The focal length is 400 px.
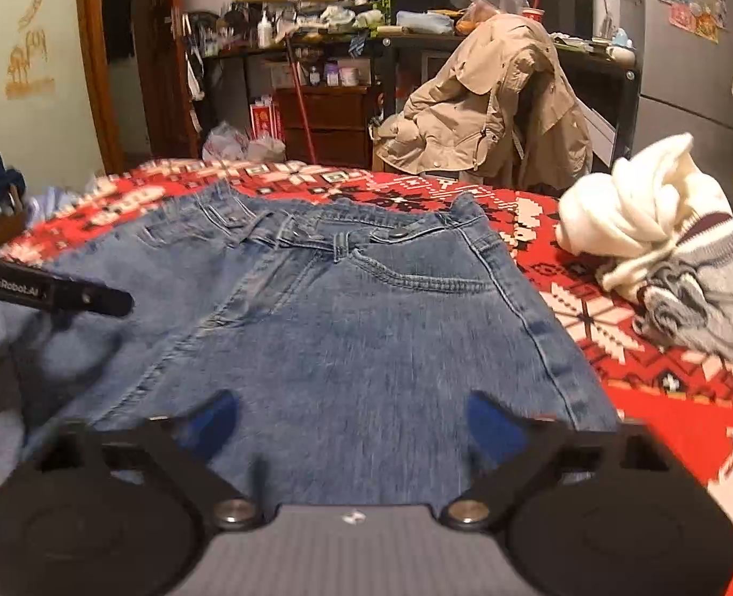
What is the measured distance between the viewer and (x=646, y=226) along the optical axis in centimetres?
24.1

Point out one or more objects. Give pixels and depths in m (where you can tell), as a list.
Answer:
- blanket (690, 429)
- shorts (341, 332): 0.239 m

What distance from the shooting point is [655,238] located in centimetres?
24.2

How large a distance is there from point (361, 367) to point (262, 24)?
2.113 metres

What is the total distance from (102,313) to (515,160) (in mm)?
978

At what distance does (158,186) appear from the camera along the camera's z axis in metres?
0.523

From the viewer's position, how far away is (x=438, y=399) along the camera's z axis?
0.644 ft

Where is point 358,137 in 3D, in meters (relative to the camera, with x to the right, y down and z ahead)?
(-0.031, -0.736, 1.716)

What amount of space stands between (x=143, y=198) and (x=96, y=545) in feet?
1.851

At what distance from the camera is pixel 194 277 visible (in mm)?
293

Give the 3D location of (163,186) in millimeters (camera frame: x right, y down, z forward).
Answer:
(-302, -168, 523)

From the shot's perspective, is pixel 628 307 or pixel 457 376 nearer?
pixel 457 376

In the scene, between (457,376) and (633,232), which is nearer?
(457,376)

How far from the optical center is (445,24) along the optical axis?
1184 millimetres

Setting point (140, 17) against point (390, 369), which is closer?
point (390, 369)

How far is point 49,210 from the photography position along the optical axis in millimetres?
1147

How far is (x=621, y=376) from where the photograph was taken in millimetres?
214

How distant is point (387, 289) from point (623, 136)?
1347 millimetres
